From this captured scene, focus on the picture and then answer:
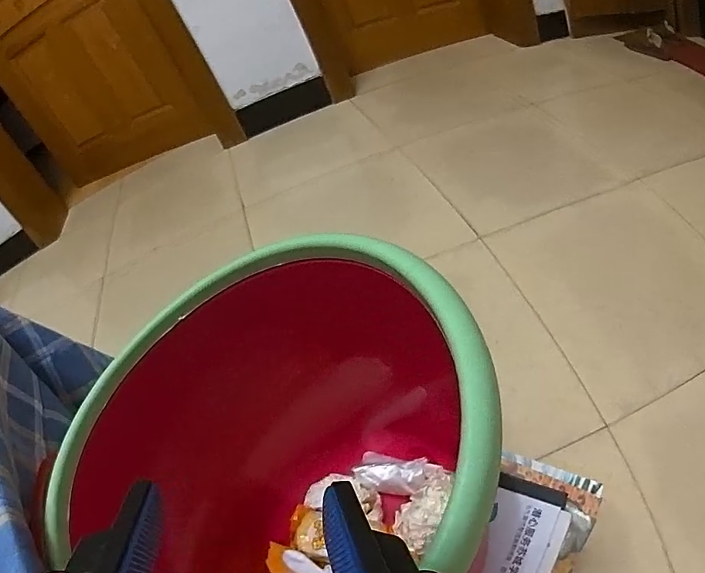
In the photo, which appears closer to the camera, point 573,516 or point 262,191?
point 573,516

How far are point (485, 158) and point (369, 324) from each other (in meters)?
1.100

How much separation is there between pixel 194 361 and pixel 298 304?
83mm

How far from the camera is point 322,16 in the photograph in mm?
1544

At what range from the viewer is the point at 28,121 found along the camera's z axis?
1720mm

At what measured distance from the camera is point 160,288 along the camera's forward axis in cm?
123.8

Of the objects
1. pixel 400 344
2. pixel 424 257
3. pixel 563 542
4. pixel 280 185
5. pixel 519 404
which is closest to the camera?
pixel 400 344

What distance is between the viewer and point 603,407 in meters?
0.699

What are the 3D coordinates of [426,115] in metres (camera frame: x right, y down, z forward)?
(0.262, -0.565, 1.507)

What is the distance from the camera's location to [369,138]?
1.489 metres

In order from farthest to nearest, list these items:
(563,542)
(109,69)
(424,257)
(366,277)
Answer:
(109,69), (424,257), (563,542), (366,277)

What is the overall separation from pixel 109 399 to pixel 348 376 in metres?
0.173

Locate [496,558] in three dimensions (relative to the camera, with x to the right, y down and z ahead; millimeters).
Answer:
(133, 218, 344)

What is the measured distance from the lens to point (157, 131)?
1.853 meters

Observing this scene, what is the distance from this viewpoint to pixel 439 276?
0.214m

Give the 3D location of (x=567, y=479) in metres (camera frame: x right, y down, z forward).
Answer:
(0.205, 0.161, 0.381)

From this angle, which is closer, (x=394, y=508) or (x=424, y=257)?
(x=394, y=508)

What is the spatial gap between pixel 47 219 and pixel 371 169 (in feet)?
4.483

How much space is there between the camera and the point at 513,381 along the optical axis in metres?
0.779

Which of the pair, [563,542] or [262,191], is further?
[262,191]

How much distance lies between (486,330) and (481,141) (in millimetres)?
691

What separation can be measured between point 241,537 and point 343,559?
0.327 m

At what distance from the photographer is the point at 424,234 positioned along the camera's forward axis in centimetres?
110.3
